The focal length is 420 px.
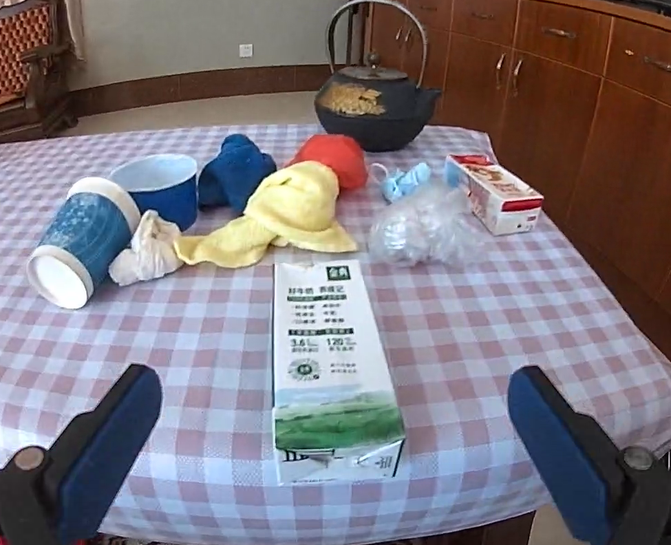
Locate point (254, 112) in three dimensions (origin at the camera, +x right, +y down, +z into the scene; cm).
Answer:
(-45.3, -88.9, 219.8)

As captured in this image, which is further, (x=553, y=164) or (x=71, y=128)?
(x=71, y=128)

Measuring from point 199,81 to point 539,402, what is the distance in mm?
2759

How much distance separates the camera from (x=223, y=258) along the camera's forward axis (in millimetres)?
301

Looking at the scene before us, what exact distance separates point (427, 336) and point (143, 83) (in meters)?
2.662

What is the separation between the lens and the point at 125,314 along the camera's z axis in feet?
0.866

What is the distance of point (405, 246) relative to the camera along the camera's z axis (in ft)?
0.970

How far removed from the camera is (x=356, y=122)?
465 mm

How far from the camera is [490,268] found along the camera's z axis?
31.9cm

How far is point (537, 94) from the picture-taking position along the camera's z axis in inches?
42.84

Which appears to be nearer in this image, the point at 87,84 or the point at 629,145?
the point at 629,145

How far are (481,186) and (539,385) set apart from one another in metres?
0.303

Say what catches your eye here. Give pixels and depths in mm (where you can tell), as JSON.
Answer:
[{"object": "black iron teapot", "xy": [374, 111], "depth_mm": 455}, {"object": "blue bowl", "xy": [157, 186]}, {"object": "tipped blue paper cup", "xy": [81, 238], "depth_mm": 249}, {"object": "yellow cloth", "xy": [288, 214], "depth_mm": 314}, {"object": "crumpled tissue", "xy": [146, 252], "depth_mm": 276}]

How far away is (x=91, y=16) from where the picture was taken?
6.216 ft

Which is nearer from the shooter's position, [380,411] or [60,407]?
[380,411]

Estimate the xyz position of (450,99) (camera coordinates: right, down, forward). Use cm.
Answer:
(46.0, -68.2, 152.9)

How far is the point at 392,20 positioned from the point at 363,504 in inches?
82.86

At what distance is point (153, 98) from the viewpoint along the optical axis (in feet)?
7.658
